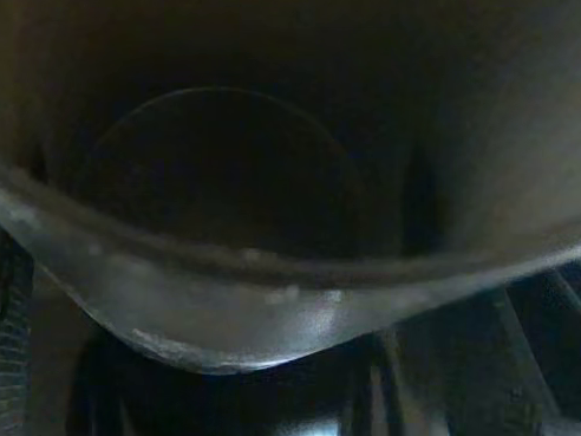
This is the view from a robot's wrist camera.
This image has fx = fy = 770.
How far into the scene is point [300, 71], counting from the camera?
12.0 cm.
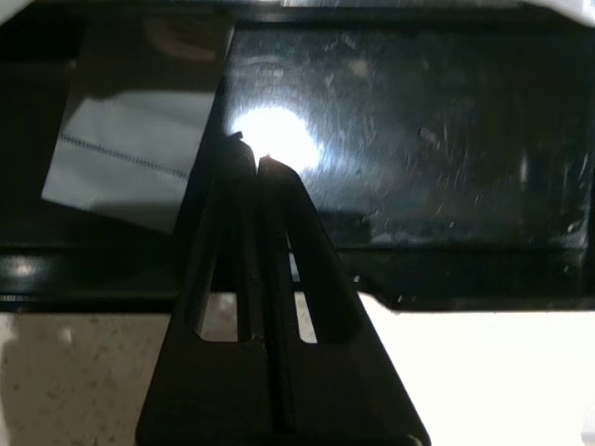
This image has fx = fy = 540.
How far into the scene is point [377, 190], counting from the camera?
16.9 cm.
